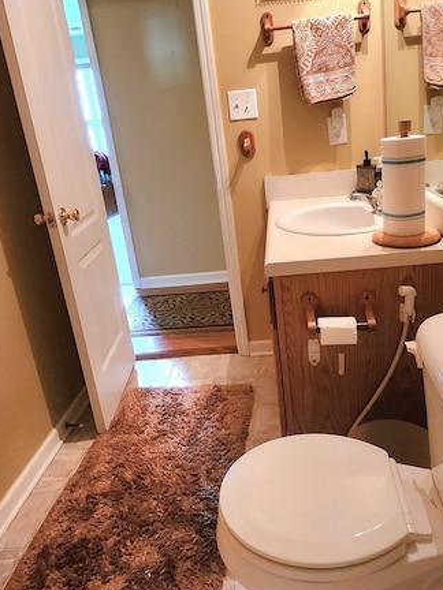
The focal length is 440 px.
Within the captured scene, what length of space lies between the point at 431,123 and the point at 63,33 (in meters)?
1.52

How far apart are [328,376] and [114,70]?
259 cm

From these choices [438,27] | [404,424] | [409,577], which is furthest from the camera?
[404,424]

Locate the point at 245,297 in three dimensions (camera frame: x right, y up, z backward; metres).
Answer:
(0.14, 0.00, -2.23)

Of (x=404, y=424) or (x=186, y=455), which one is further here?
(x=186, y=455)

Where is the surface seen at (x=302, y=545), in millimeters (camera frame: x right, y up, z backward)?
(153, -440, -812)

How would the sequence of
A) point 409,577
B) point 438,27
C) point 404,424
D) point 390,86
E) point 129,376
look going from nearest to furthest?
point 409,577
point 438,27
point 404,424
point 390,86
point 129,376

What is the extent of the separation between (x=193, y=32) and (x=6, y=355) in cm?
230

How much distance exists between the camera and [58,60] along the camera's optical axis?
1.75 metres

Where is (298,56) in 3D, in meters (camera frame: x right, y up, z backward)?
(0.32, 0.97, -1.68)

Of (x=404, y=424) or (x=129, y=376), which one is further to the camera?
(x=129, y=376)

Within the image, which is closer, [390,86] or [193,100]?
[390,86]

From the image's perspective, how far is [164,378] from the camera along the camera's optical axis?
228 centimetres

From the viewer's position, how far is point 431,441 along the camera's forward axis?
3.26 feet

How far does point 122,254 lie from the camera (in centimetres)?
379

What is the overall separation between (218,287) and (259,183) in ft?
4.65

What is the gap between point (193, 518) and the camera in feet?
4.76

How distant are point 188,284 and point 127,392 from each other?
1.35 m

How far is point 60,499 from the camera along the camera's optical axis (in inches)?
64.3

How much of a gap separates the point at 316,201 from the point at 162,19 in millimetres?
1827

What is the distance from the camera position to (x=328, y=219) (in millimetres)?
1673

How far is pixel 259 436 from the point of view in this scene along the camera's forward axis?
1753 millimetres

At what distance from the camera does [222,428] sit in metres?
1.83
